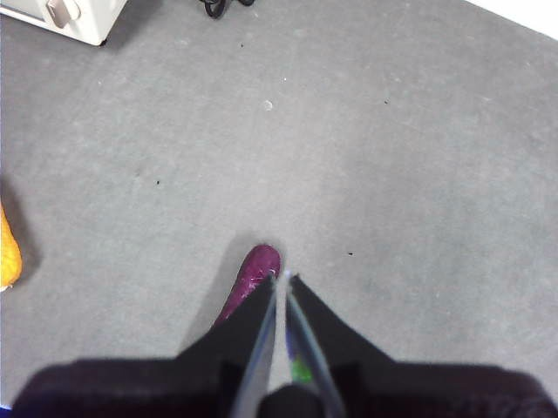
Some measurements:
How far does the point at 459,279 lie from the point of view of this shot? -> That's 518 mm.
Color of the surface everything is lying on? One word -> Gray
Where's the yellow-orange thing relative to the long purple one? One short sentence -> The yellow-orange thing is to the left of the purple one.
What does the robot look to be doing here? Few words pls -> probably picking up an object
